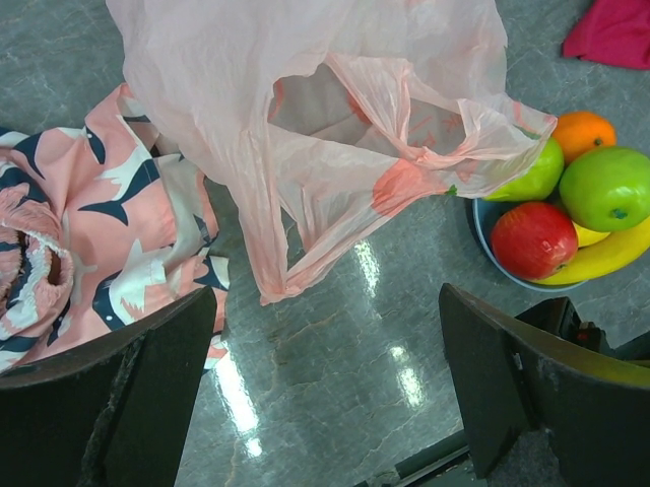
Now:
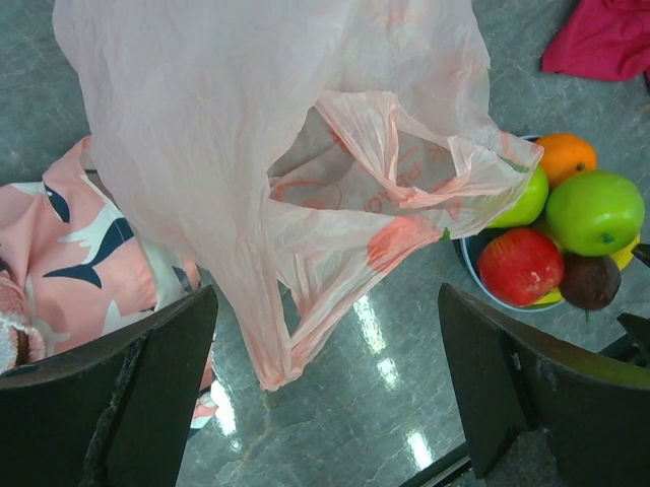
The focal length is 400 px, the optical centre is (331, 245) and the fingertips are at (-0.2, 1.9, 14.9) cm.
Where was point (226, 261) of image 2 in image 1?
[230, 152]
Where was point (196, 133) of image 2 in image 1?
[213, 50]
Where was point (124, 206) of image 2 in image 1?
[147, 106]
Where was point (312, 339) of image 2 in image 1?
[314, 269]
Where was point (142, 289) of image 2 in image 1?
[164, 229]
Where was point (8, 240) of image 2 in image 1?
[51, 175]
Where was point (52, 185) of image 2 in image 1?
[92, 127]
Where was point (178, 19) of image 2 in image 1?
out of view
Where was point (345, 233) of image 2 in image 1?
[349, 166]
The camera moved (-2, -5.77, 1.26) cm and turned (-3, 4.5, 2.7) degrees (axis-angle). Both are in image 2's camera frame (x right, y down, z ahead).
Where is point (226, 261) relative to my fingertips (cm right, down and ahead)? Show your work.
In image 1: (230, 152)
Lens distortion: small
Corrected for the turn = (230, 152) rotated by (3, -4.5, -2.7) degrees = (189, 133)
Disparity in y = 133 - 261 = -128 px
Pixels from centre = 133 - 245 = -112 px
Depth = (focal length · move down - pixels from centre · move ahead) / disparity = (400 · (-5.77) - (-112) · 1.26) / (-128) = (-2308 - (-141.12)) / (-128) = -2166.88 / (-128) = 16.9 cm
Right of the camera = (x - centre x) · depth / focal length = (226 - 331) · 16.9 / 400 = -4.4 cm
Down from the camera = (y - centre y) · depth / focal length = (261 - 245) · 16.9 / 400 = 0.7 cm
Offset = (right, down, depth) - fingertips = (-4.4, 0.7, 16.9) - (-0.2, 1.9, 14.9) = (-4.2, -1.2, 2.0) cm
If I closed now, would that point be between the fingertips? no
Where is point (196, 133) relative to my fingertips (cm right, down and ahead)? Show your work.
In image 1: (213, 50)
Lens distortion: small
Corrected for the turn = (213, 50) rotated by (3, -4.5, -2.7) degrees = (164, 24)
Disparity in y = 24 - 133 = -109 px
Pixels from centre = 24 - 245 = -221 px
Depth = (focal length · move down - pixels from centre · move ahead) / disparity = (400 · (-5.77) - (-221) · 1.26) / (-109) = (-2308 - (-278.46)) / (-109) = -2029.54 / (-109) = 18.6 cm
Right of the camera = (x - centre x) · depth / focal length = (196 - 331) · 18.6 / 400 = -6.3 cm
Down from the camera = (y - centre y) · depth / focal length = (133 - 245) · 18.6 / 400 = -5.2 cm
Offset = (right, down, depth) - fingertips = (-6.3, -5.2, 18.6) - (-0.2, 1.9, 14.9) = (-6.1, -7.1, 3.7) cm
If I closed now, would that point be between the fingertips? no
